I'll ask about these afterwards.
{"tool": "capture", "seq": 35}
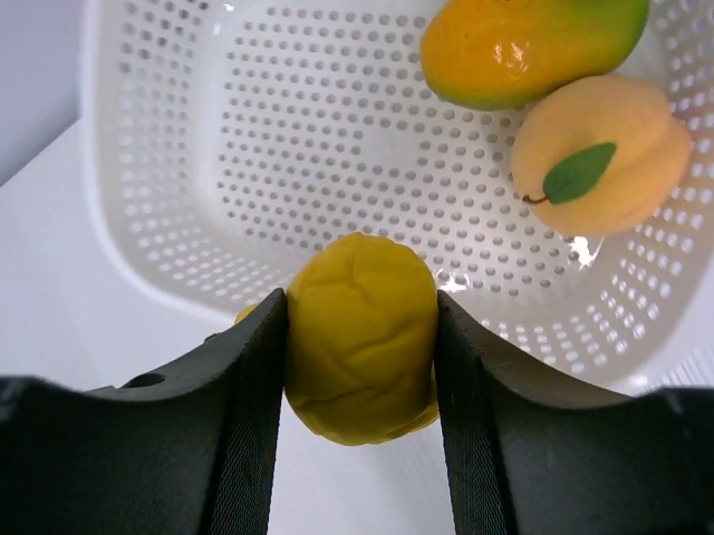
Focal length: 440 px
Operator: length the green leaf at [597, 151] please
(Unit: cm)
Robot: approximately 3.5 cm
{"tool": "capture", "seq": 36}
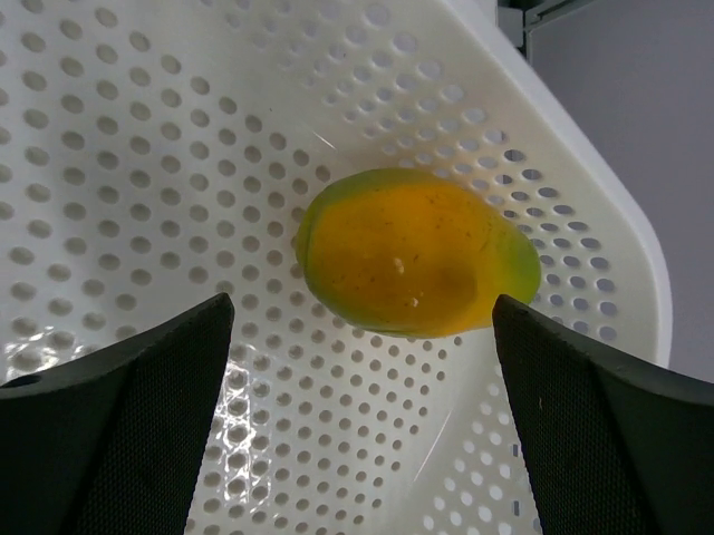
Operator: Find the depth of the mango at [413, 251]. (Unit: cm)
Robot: approximately 15.0 cm
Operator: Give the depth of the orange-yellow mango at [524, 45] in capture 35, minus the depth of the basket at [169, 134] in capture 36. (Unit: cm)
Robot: 4.7 cm
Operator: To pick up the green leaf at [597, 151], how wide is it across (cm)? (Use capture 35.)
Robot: approximately 1.7 cm
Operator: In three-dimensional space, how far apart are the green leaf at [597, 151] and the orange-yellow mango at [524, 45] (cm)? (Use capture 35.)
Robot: approximately 6.7 cm
